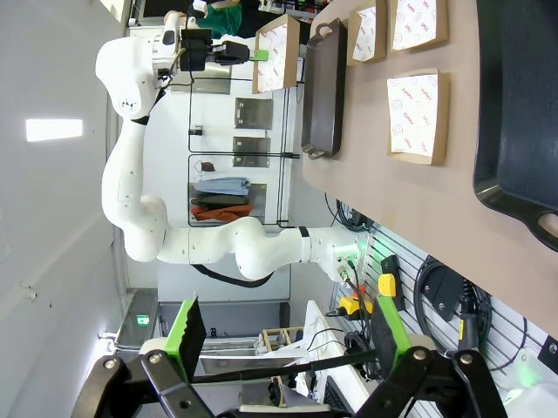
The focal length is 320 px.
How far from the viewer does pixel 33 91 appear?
5.552 ft

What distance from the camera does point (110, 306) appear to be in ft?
11.500

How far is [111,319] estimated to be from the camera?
3462 mm

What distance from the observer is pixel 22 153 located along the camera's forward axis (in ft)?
5.424

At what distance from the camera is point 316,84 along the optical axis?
3.136 ft

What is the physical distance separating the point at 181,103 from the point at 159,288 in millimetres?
2672

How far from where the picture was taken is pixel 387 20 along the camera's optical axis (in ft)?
1.730

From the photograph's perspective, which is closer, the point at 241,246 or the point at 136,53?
the point at 136,53

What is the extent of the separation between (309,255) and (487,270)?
669 millimetres

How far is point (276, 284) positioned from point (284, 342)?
1345 millimetres

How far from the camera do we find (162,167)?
4069 mm

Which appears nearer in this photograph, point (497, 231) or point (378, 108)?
point (497, 231)

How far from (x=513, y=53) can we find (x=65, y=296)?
10.310 ft

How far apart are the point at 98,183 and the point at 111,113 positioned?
94.2cm

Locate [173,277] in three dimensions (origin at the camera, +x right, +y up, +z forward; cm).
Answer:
(-159.7, -88.5, 434.3)

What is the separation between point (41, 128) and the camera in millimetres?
1901

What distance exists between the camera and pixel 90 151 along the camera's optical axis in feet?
9.844

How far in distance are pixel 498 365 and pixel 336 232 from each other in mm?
643

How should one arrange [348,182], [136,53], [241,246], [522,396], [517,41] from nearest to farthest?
[517,41]
[522,396]
[136,53]
[348,182]
[241,246]

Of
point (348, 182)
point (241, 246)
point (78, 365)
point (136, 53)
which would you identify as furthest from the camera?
point (78, 365)

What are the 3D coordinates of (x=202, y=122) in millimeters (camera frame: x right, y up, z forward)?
(-1098, 1282, 4094)

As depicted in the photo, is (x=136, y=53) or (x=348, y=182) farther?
(x=348, y=182)

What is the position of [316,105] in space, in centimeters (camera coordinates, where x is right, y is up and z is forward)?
(10.6, 35.0, 95.8)
